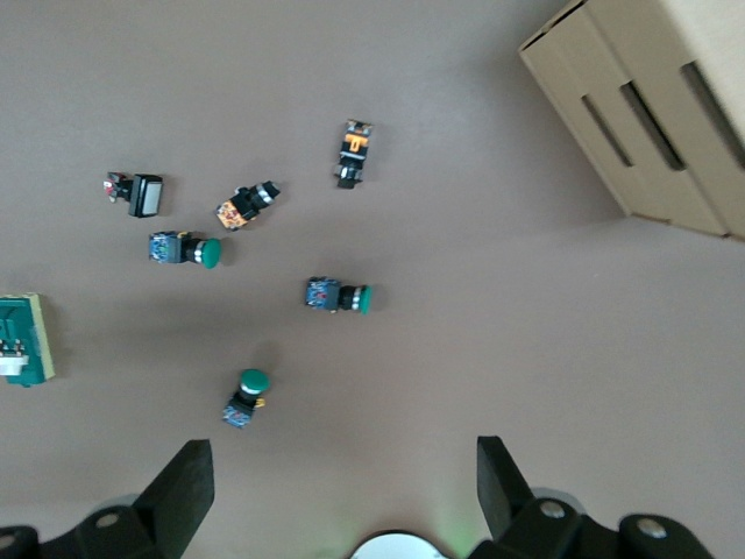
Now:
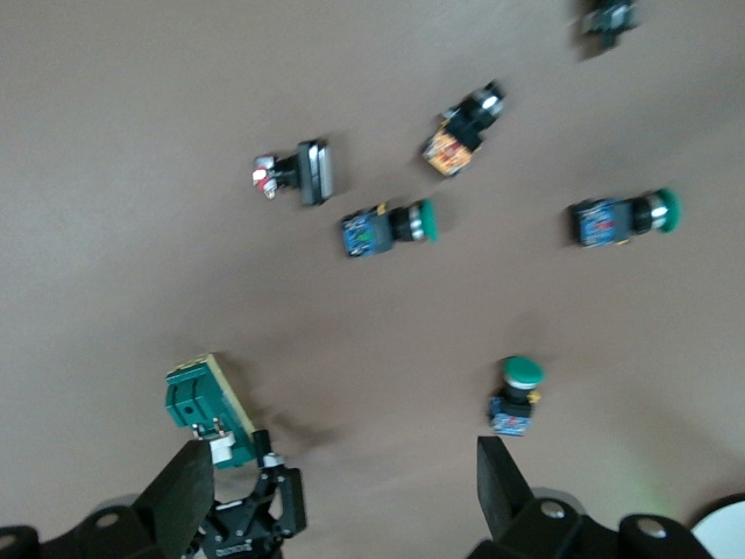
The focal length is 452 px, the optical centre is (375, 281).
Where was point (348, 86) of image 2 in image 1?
[185, 151]
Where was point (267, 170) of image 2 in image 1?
[113, 183]
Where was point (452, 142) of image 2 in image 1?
[233, 209]
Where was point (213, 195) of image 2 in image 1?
[75, 185]
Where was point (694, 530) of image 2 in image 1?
[361, 549]
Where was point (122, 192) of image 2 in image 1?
[11, 160]
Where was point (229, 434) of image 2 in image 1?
[25, 357]
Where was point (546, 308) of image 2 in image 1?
[284, 342]
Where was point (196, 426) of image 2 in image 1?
[1, 342]
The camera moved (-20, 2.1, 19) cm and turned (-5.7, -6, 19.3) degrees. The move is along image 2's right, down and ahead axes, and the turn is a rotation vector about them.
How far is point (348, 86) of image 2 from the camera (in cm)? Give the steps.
Same point in image 1: (185, 151)
Lens distortion: small
Corrected for the turn = (185, 151) rotated by (5.7, 6, -19.3) degrees = (195, 171)
Parallax in x = 195 - 348 = -153 px
Pixels from centre = 195 - 375 = -180 px
Depth = (focal length · move right - pixels from centre · move ahead) / parallax = (452 · (-20) - (-180) · 19) / (-153) = (-9040 - (-3420)) / (-153) = -5620 / (-153) = 36.7 cm
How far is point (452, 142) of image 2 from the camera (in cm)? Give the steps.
Same point in image 1: (233, 209)
Lens distortion: small
Corrected for the turn = (233, 209) rotated by (5.7, 6, -19.3) degrees = (258, 209)
Parallax in x = 258 - 452 = -194 px
Pixels from centre = 258 - 375 = -117 px
Depth = (focal length · move right - pixels from centre · move ahead) / parallax = (452 · (-20) - (-117) · 19) / (-194) = (-9040 - (-2223)) / (-194) = -6817 / (-194) = 35.1 cm
